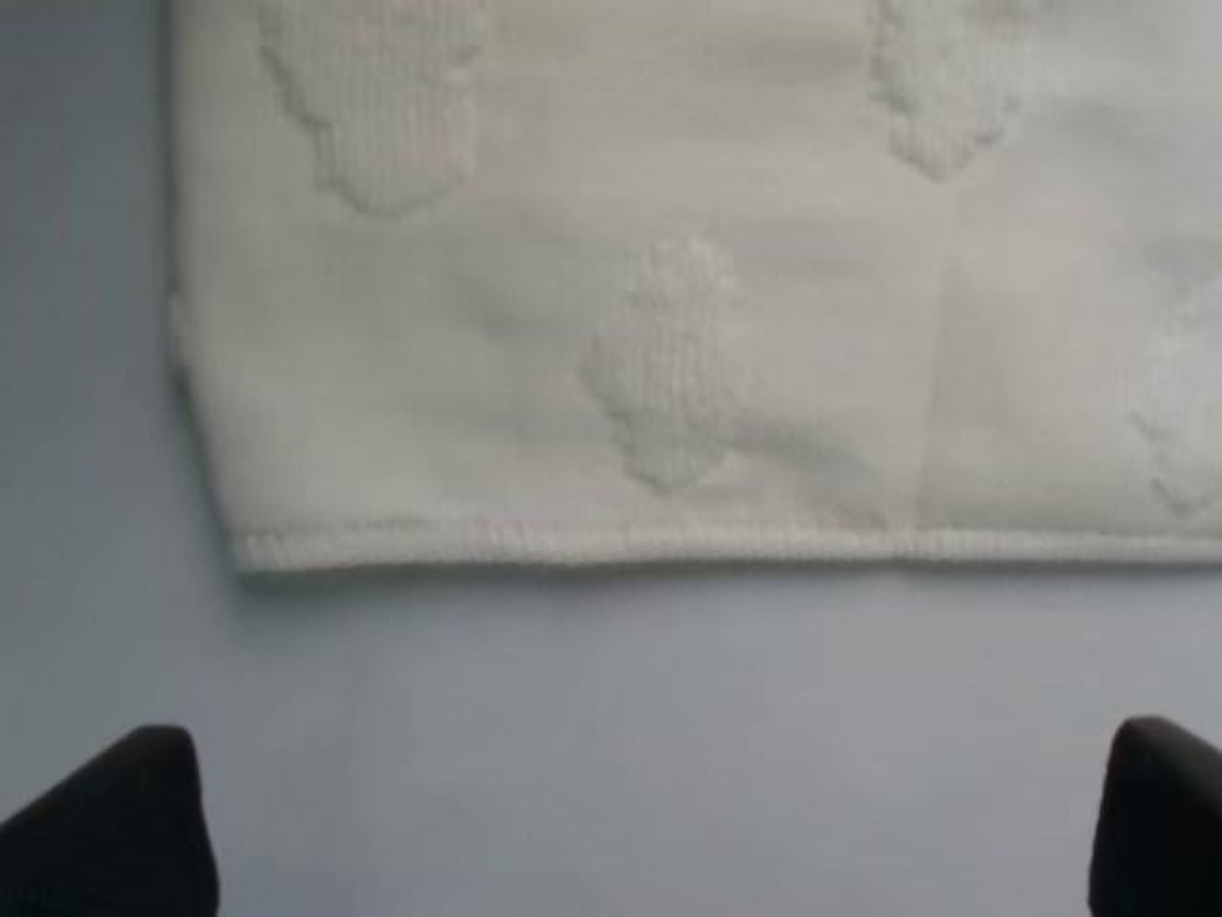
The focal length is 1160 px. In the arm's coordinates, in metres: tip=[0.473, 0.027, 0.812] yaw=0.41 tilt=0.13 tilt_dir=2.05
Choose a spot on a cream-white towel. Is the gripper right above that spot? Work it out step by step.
Cream-white towel: pixel (558, 281)
Spot straight below the gripper: (621, 521)
Offset right in the picture ≈ -0.010 m
Offset up in the picture ≈ 0.039 m
Picture right, in the arm's axes = (cos(yaw), sin(yaw)) = (cos(0.41), sin(0.41)) = (0.917, 0.399)
Picture up, in the arm's axes = (-sin(yaw), cos(yaw)) = (-0.399, 0.917)
Move = offset right × picture right + offset up × picture up = -0.010 × (0.917, 0.399) + 0.039 × (-0.399, 0.917) = (-0.025, 0.032) m
New position = tip + move = (0.473, 0.027) + (-0.025, 0.032) = (0.448, 0.059) m
Distance to move = √((-0.025)² + 0.032²) = 0.041 m
Lined up (within 0.02 m)? 0.041 ≥ 0.02, so no
